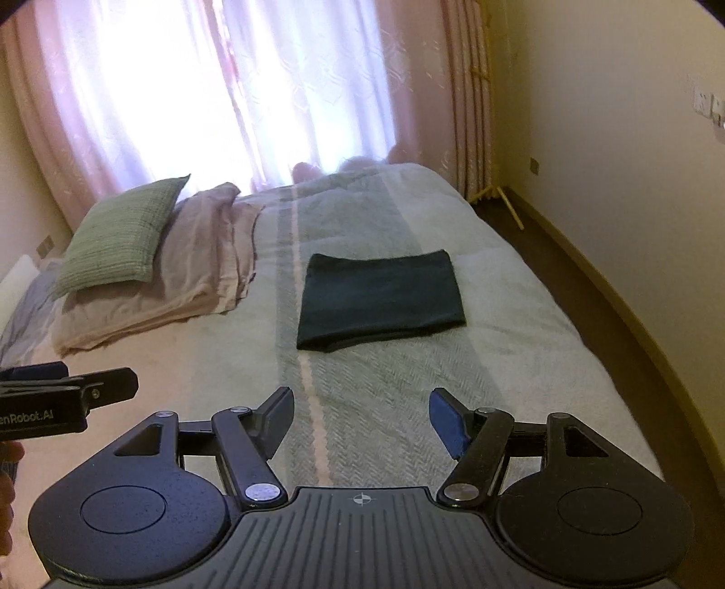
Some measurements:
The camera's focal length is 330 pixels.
[request] Which is the more faraway one, point 424,121 or point 278,357?
A) point 278,357 B) point 424,121
[reply] B
[request] If I'm looking through this camera, how far away is point 348,412?
A) 184.4 centimeters B) 96.6 centimeters C) 50.6 centimeters D) 26.5 centimeters
[reply] C
[request] Estimate the camera's range to point 353,131.
A) 100.1 centimeters B) 162.0 centimeters
[reply] B
[request] point 399,173 further from lens than point 186,328
A) Yes B) No
[reply] A
[request] Tell me how far it is between point 424,121 and point 348,412.
A) 111.6 centimeters B) 170.0 centimeters
[reply] B
[request] So how far away from us is point 379,425 in this picture?
A) 19.6 centimeters B) 12.6 centimeters C) 30.6 centimeters D) 47.7 centimeters
[reply] D
[request] Let me check the distance from point 353,131 to point 186,328.
A) 295.1 centimeters B) 140.7 centimeters
[reply] B
